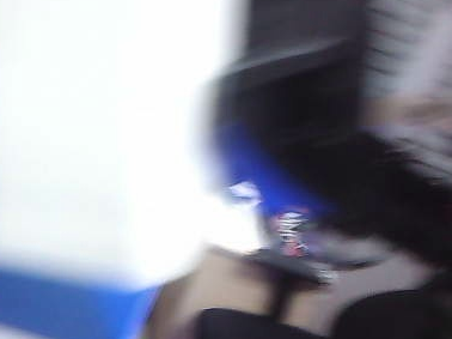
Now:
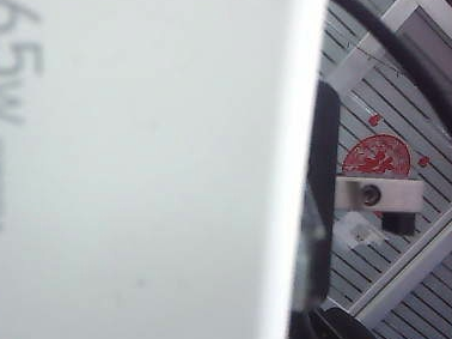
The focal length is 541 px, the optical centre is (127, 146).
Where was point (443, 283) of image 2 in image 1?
out of view
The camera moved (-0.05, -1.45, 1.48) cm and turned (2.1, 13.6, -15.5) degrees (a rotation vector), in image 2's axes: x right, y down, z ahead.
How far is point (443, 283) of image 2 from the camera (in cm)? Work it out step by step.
Same point in image 1: out of view, so can't triangulate
Depth by eye: about 198.9 cm
